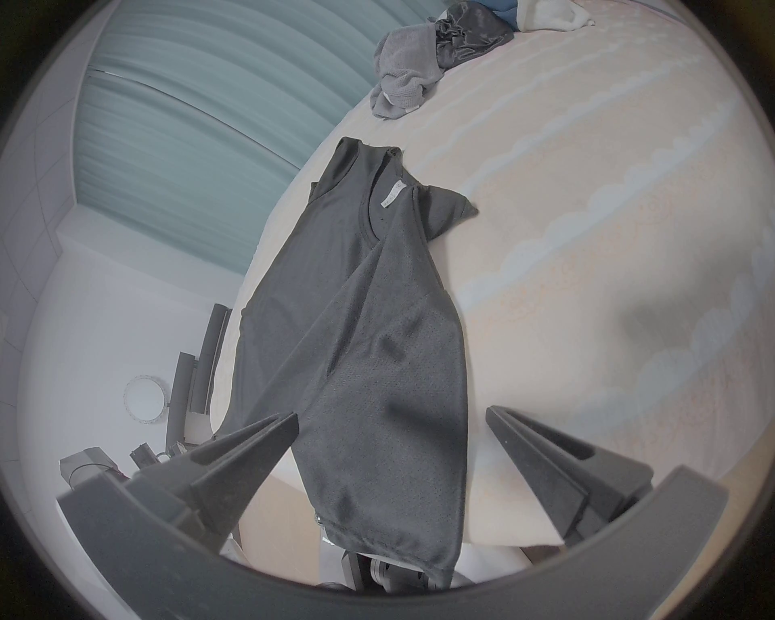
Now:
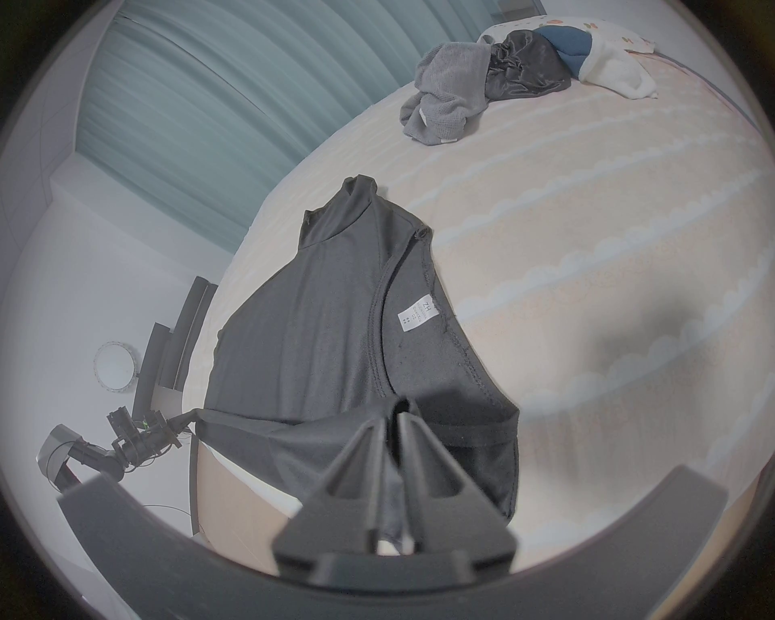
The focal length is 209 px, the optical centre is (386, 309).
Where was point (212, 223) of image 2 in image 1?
[221, 251]
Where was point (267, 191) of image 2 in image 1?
[268, 212]
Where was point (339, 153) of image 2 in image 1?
[325, 154]
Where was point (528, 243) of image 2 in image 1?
[482, 147]
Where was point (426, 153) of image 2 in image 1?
[395, 124]
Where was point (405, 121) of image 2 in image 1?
[374, 106]
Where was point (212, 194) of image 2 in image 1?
[217, 223]
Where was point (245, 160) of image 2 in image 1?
[242, 186]
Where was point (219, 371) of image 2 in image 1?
[238, 368]
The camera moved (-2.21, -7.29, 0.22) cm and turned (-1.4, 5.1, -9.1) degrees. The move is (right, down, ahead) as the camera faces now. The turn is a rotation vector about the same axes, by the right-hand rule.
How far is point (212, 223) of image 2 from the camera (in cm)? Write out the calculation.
Same point in image 1: (221, 251)
Lens distortion: too large to triangulate
Depth ~ 175.0 cm
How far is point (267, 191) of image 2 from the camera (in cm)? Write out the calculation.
Same point in image 1: (268, 212)
Lens distortion: too large to triangulate
Depth ~ 153.5 cm
